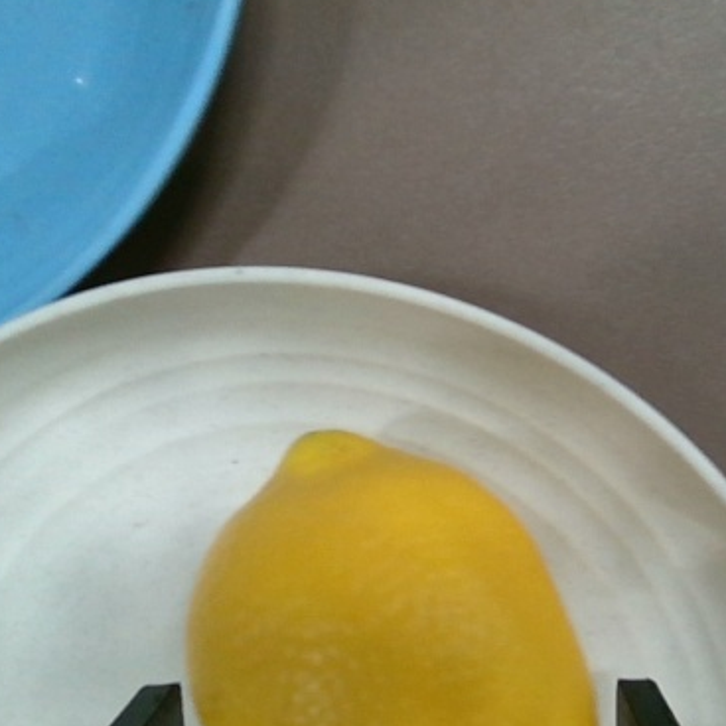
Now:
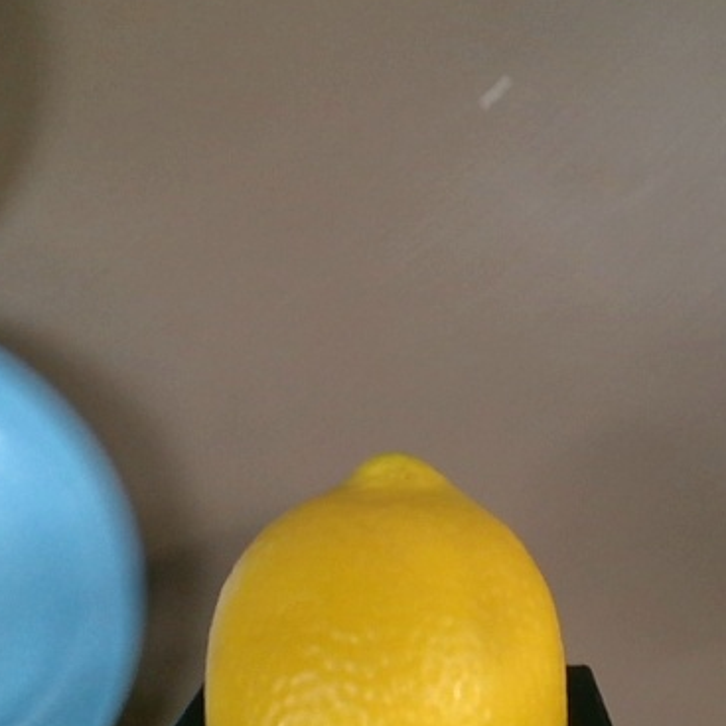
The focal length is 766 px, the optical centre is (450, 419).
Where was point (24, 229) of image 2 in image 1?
out of view
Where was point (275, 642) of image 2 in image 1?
moved
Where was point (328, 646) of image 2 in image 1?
moved
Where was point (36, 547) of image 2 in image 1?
out of view
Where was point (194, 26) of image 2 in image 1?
out of view
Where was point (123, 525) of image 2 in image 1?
out of view
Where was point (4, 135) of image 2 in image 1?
out of view
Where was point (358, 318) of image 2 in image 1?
out of view
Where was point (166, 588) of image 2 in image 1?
out of view
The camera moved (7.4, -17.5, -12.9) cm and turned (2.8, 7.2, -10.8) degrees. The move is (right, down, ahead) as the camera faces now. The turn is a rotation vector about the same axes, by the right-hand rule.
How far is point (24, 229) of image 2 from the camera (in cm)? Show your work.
Same point in image 1: out of view, so can't triangulate
Estimated depth ≈ 26.8 cm
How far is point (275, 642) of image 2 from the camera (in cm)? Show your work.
Same point in image 1: it moved, so can't triangulate
Estimated depth ≈ 11.8 cm
